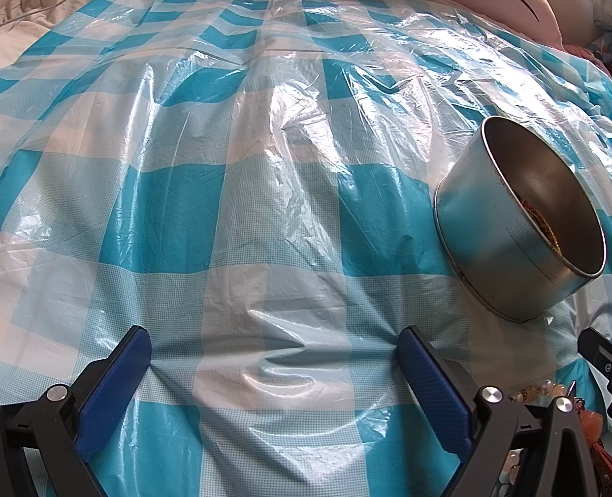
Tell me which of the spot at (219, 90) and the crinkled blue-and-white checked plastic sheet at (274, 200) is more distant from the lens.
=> The spot at (219, 90).
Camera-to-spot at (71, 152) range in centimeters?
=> 12.0 cm.
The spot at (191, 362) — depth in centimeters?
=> 9.2 cm.
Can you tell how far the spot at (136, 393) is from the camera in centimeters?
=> 8.4 cm.
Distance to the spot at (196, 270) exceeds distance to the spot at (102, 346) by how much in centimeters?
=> 2.4 cm.
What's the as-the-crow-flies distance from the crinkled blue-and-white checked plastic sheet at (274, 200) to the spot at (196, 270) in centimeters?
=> 4.3 cm.
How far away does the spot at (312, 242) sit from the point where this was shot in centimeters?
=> 11.8 cm.
